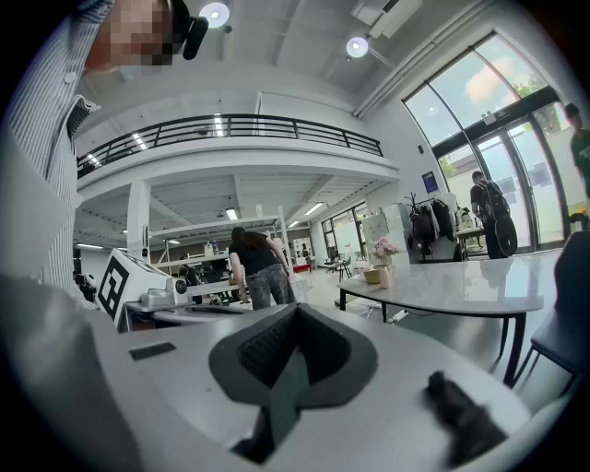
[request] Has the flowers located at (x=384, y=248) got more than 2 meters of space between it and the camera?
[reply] no
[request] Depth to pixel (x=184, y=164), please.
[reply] 1.60 meters
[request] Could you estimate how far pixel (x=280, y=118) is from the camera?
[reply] 2.44 meters
